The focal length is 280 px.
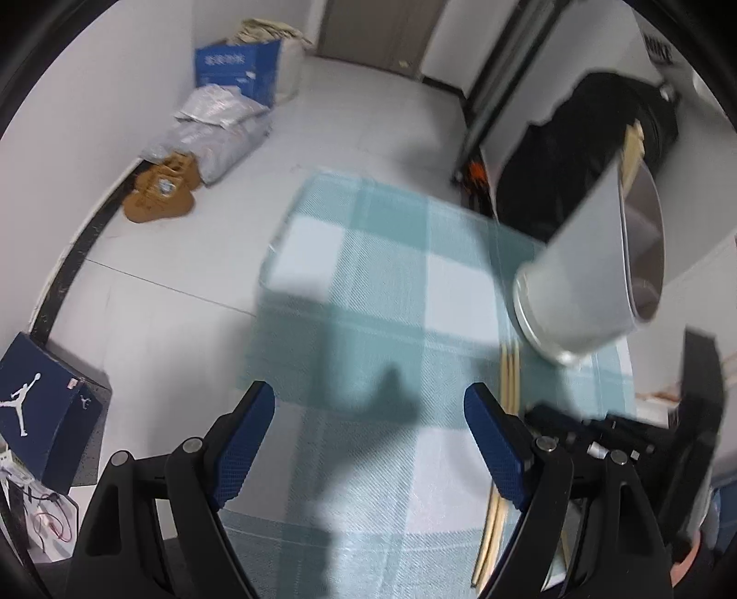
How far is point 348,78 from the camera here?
1.380 metres

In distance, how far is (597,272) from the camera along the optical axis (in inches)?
5.75

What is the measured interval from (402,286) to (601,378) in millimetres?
259

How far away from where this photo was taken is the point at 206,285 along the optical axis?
61.1 centimetres

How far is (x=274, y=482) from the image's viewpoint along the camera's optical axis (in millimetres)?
137

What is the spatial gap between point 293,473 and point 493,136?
4.574ft

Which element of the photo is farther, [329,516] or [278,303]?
[278,303]

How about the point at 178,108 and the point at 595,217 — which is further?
the point at 178,108

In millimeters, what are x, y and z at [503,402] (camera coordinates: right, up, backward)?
(105, -68, -196)

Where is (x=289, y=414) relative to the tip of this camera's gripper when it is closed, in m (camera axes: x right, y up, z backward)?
(-0.047, -0.024, -0.027)

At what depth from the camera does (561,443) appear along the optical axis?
0.150 m

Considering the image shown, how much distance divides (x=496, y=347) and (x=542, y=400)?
0.218 feet

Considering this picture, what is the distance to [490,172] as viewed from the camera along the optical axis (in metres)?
1.010

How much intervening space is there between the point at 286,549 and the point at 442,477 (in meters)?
0.110

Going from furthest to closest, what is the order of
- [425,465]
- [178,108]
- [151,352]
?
[178,108]
[151,352]
[425,465]

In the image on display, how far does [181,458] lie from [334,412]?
111 millimetres

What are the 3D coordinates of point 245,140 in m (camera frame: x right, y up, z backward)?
(-0.410, 0.584, -0.758)

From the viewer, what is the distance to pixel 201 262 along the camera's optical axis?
63.1cm

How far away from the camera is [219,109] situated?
27.35 inches

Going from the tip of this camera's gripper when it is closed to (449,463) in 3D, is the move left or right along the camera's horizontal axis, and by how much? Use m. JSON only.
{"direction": "right", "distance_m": 0.055}

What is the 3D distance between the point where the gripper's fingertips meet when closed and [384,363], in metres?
0.058

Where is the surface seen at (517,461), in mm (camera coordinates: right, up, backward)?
(42, -42, -65)

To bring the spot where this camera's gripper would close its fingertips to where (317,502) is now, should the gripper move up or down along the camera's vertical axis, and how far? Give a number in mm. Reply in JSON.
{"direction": "down", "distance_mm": 74}

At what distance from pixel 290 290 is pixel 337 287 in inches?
1.32

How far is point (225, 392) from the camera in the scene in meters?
0.529

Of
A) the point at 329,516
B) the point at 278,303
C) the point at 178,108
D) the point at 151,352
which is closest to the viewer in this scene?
the point at 329,516

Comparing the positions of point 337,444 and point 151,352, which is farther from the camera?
point 151,352
